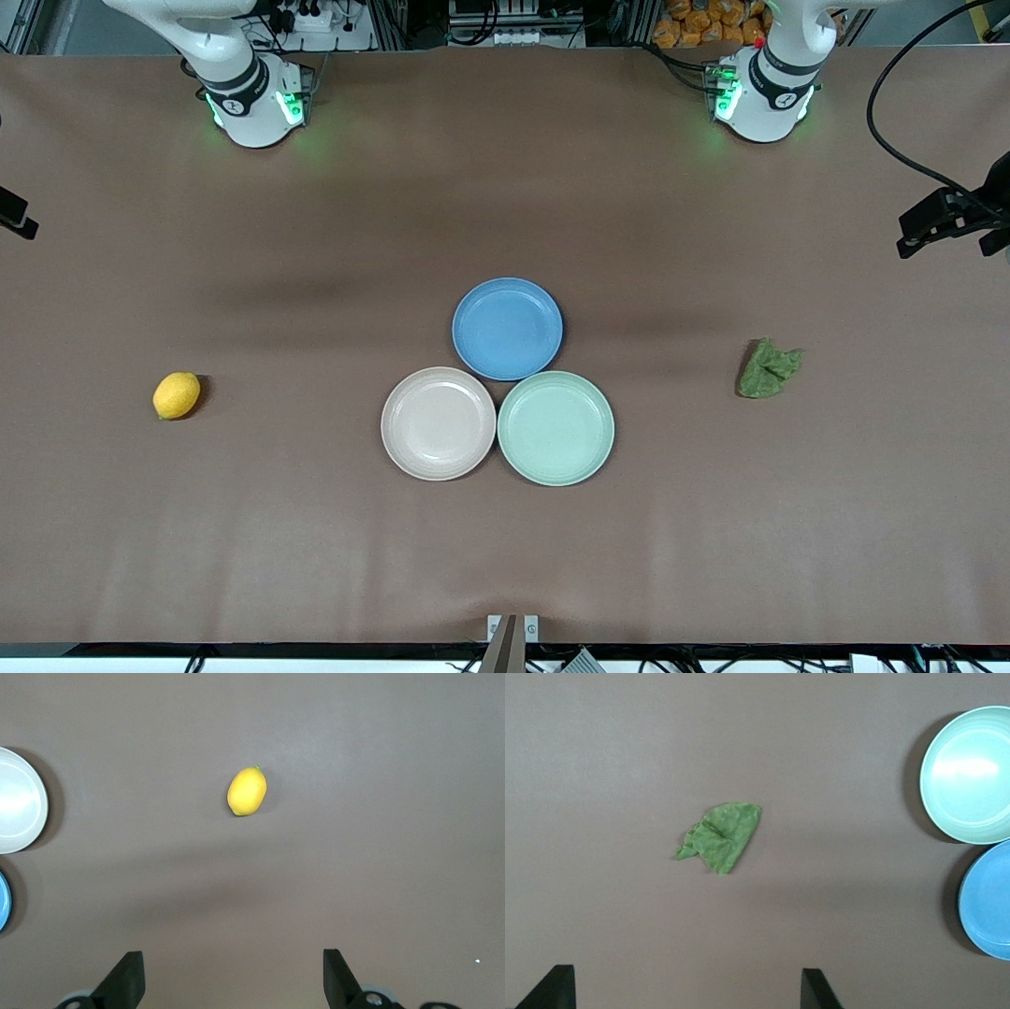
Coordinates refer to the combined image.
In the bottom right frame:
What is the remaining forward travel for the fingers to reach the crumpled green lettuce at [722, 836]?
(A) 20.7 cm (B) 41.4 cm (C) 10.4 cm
B
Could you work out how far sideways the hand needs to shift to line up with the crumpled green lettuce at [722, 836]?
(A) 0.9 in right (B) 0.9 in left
A
